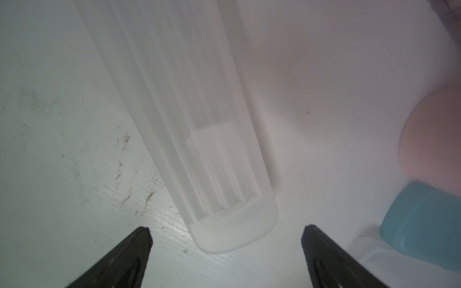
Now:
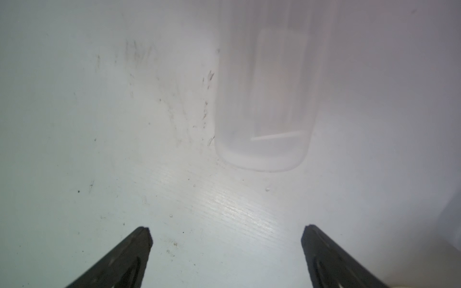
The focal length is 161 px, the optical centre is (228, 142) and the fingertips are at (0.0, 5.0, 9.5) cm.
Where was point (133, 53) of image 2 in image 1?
[30, 102]
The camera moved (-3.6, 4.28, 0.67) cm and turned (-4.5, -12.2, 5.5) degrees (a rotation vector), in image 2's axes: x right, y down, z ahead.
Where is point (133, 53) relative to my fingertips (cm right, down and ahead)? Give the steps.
Same point in image 1: (30, 102)
Lens distortion: small
Without the rotation = (30, 102) rotated by (4.5, 12.2, -5.5) degrees = (94, 112)
Shift in y = 112 - 53 = 59 px
Pixels from centre = 112 - 142 = -30 px
Depth = (focal length * move down - pixels from centre * move ahead) / shift = (161 * 4.28 - (-30) * 0.67) / 59 = (689.08 - (-20.1)) / 59 = 709.18 / 59 = 12.0 cm
Right of the camera ~ -7.1 cm
Down from the camera ~ -6.2 cm
Offset = (right, down, depth) - fingertips = (-7.1, -6.2, 12.0) - (0.0, 5.0, 9.5) = (-7.1, -11.2, 2.5) cm
Would closing now pinch that exact spot? no
